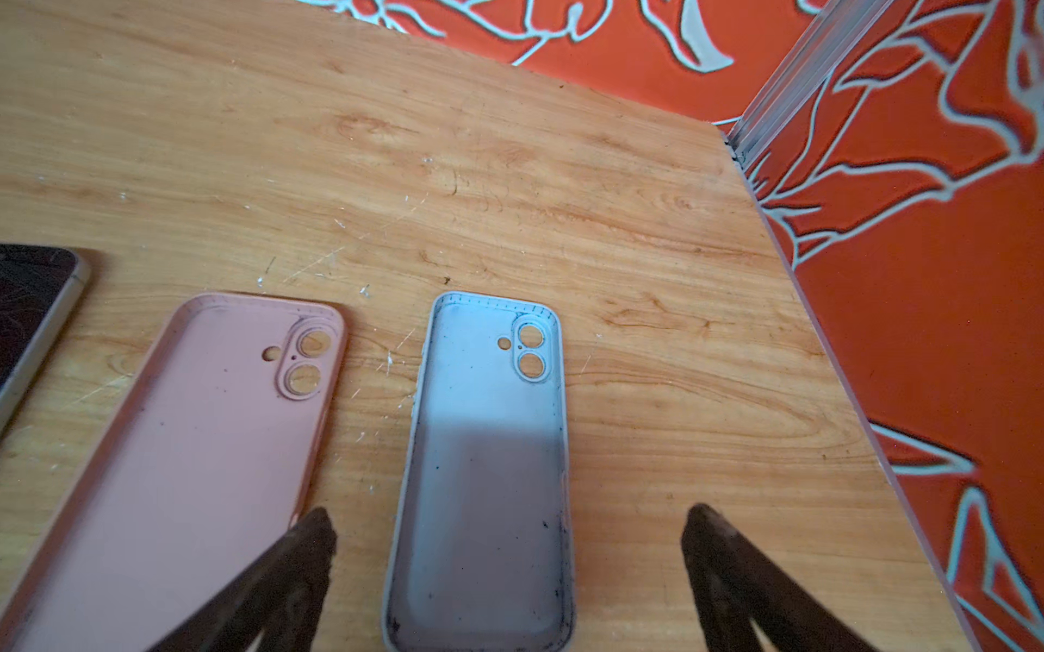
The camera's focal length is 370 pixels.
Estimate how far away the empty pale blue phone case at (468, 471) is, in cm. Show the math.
Physical size ~ 7.5 cm
Opposite edges: (404, 471), (567, 471)
Size in the image = 567 - 404 = 163 px
Distance from the camera = focal length * physical size / size in the image = 370 * 7.5 / 163 = 17.0 cm
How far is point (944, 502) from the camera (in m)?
0.261
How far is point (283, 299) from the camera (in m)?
0.179
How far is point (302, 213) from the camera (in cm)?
22.1
